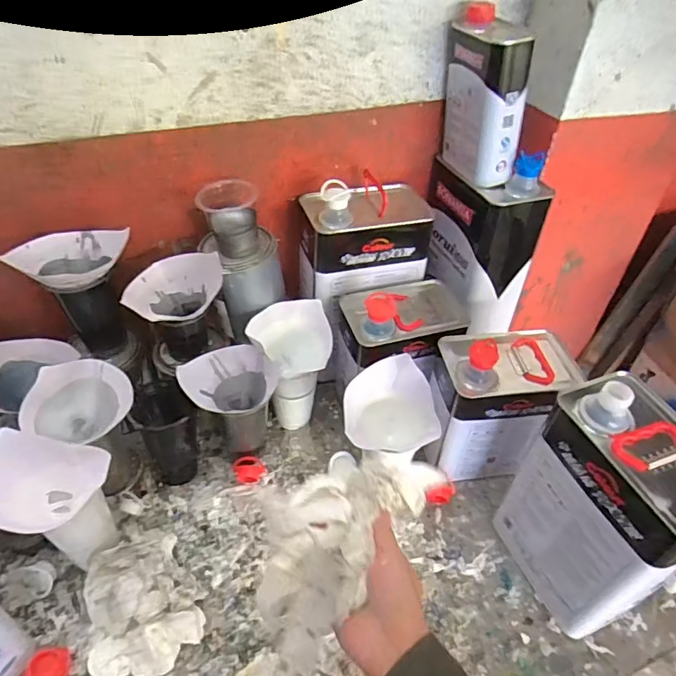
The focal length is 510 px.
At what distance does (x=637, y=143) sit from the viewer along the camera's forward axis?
2.419ft

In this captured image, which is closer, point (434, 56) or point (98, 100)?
point (98, 100)

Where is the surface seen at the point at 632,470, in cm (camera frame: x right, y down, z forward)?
(26.8, 12.1, 47.0)

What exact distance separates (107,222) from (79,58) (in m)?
0.186

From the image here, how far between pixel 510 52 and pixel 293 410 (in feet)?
1.746

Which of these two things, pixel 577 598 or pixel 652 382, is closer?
pixel 577 598

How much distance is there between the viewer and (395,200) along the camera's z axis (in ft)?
2.326

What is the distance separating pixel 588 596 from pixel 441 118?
63.0cm

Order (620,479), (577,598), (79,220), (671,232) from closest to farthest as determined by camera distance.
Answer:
(620,479) → (577,598) → (79,220) → (671,232)

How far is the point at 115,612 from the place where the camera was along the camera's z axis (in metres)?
0.560

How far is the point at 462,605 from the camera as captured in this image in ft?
2.025

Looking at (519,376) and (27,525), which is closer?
(27,525)

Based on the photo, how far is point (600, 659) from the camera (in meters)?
0.586

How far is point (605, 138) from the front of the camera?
71.2 centimetres

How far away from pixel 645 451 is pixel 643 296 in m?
0.577

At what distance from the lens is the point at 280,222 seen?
2.449 ft

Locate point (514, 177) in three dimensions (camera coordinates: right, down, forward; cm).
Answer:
(24.2, -22.0, 70.3)

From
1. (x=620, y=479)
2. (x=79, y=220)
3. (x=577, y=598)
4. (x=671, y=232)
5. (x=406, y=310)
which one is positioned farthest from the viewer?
(x=671, y=232)

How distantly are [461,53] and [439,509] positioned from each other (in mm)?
594

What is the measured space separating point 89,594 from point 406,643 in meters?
0.388

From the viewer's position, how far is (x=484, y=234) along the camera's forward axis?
0.708 metres

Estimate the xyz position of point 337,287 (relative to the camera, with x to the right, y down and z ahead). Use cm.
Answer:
(-0.1, -7.2, 73.0)

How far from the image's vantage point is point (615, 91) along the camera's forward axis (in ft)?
2.170
